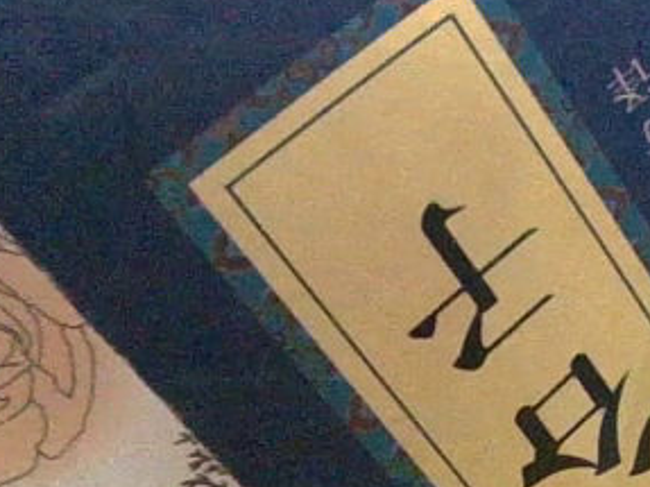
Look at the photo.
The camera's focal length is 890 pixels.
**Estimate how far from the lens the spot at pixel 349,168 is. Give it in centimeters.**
7.8 cm

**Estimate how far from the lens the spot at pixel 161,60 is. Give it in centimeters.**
7.4 cm

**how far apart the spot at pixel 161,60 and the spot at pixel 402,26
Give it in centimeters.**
2.0 cm

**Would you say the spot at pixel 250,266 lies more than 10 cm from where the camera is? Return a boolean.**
false

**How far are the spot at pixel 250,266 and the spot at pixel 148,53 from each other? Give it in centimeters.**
1.9 cm

